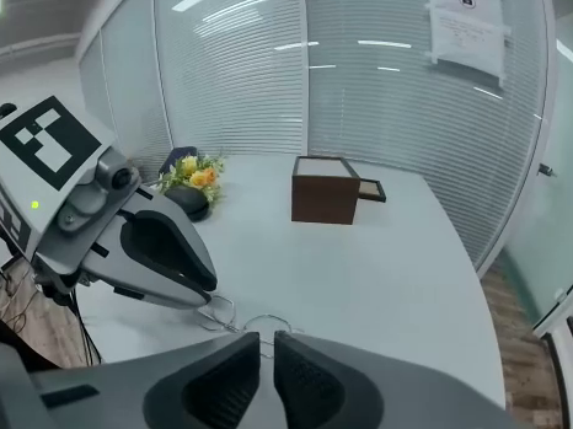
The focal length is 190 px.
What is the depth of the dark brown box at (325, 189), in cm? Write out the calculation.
Real size ≈ 12.4 cm
Edge pixels: (291, 187), (358, 192)
Size in the image = √((358 - 291)² + (192 - 187)²) = 67 px
Depth = focal length · real size / size in the image = 190 · 12.4 / 67 = 35.2 cm
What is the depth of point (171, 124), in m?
1.201
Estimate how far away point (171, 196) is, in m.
0.411
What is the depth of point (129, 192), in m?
0.131
